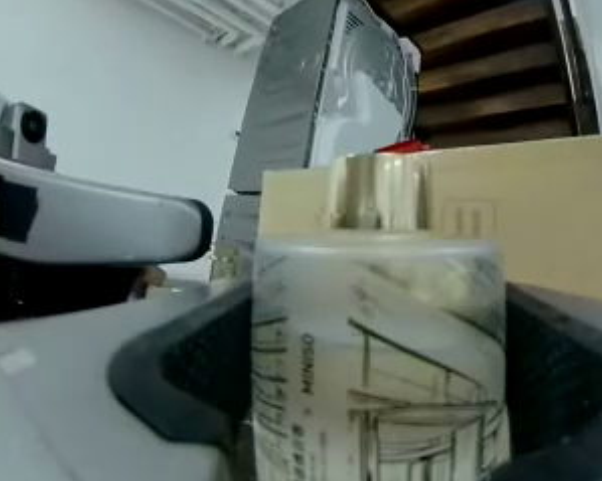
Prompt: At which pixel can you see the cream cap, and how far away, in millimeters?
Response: (x=375, y=192), 96 millimeters

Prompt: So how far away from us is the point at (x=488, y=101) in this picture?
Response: 1562 millimeters

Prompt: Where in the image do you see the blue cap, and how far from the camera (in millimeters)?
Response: This image doesn't seem to have a blue cap in it.

